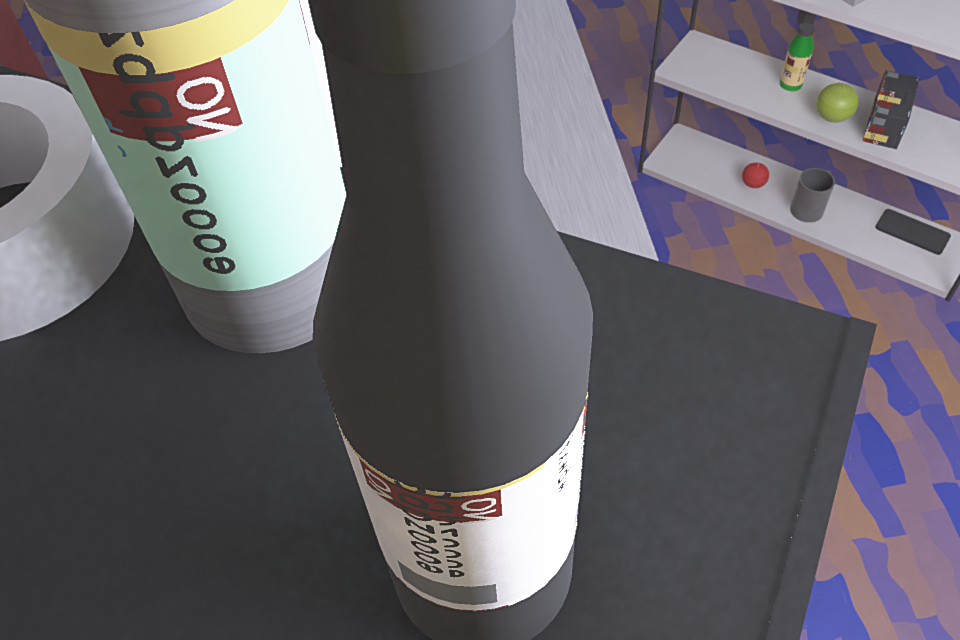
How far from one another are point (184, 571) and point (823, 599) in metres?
1.53

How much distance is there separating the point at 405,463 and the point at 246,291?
16.3 centimetres

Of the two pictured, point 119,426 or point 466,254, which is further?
point 119,426

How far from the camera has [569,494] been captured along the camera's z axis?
0.23 meters

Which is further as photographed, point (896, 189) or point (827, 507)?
point (896, 189)

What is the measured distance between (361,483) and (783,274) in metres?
1.95

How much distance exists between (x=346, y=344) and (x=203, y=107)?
12.4 centimetres

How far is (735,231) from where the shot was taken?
2118 mm

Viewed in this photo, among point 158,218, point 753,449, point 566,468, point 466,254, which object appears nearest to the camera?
point 466,254

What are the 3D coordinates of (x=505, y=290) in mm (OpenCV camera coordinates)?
(5, -5, 162)

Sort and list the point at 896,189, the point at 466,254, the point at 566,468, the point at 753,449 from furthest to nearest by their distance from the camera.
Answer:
the point at 896,189 > the point at 753,449 > the point at 566,468 > the point at 466,254

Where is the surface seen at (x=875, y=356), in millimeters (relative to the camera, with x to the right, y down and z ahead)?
(823, 76, 1895)

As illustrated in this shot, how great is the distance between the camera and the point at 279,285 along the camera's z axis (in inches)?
13.11

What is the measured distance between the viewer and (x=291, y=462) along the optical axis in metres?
0.33

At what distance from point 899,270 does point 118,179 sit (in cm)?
199.6

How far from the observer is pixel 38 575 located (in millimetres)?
311

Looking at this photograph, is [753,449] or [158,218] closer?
[158,218]

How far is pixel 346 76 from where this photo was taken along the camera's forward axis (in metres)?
0.13

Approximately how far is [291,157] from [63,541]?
15.6 cm

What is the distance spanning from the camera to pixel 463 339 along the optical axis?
164mm

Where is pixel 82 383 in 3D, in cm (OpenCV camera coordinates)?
(-15.6, 2.5, 35.7)

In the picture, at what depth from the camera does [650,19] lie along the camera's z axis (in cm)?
260.9

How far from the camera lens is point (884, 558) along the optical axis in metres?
1.64
